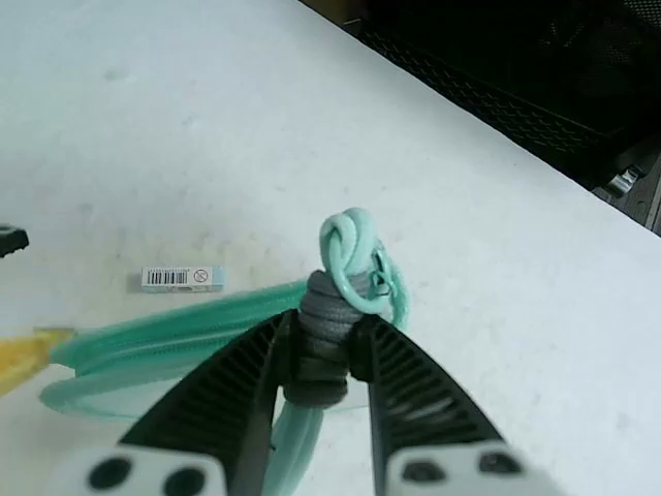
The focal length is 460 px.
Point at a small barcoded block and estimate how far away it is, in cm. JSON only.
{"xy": [184, 278], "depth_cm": 34.5}
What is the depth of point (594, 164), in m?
0.603
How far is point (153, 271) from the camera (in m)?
0.350
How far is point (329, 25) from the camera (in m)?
0.507
